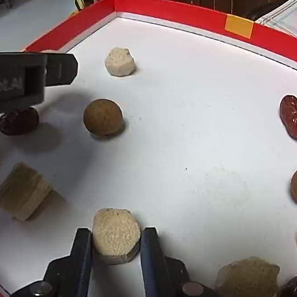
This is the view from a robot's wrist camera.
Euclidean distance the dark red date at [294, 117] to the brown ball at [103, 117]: 12.0 centimeters.
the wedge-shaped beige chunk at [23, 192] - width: 2.4 centimeters.
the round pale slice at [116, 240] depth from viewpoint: 12.0 centimeters.
